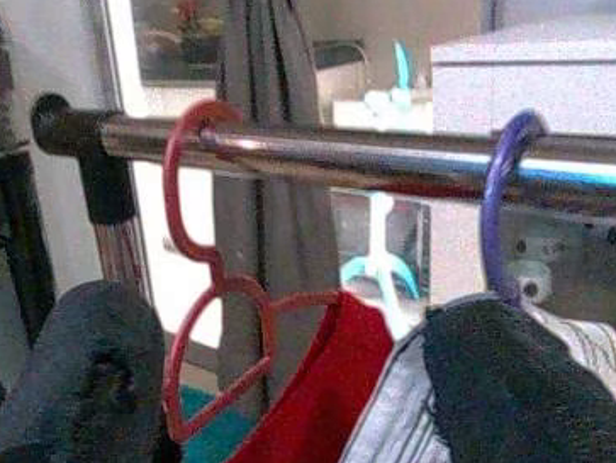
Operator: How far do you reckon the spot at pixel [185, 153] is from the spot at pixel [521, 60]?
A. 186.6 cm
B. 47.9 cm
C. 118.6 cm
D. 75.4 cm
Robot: B
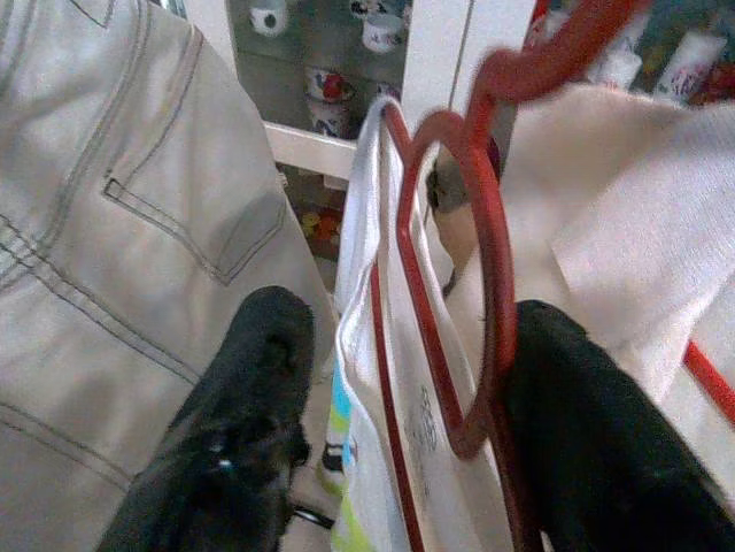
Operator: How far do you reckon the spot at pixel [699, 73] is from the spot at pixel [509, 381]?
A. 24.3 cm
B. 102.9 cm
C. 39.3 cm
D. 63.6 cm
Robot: D
